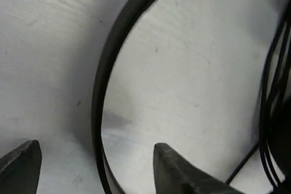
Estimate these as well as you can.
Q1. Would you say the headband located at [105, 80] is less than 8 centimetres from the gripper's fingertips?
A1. yes

